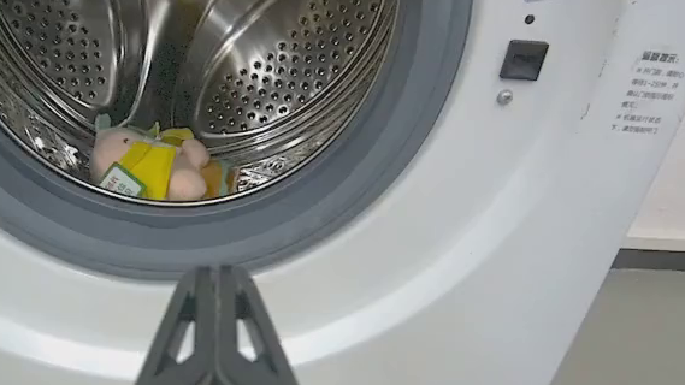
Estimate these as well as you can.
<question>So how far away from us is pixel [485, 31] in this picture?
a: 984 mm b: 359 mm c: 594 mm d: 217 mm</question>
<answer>b</answer>
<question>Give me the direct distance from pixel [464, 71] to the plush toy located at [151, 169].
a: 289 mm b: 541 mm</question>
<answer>a</answer>
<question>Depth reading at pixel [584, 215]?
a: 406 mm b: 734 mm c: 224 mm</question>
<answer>a</answer>
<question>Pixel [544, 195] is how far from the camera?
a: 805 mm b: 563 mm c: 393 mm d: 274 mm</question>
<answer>c</answer>
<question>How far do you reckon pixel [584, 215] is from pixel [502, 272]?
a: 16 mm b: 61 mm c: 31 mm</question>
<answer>b</answer>
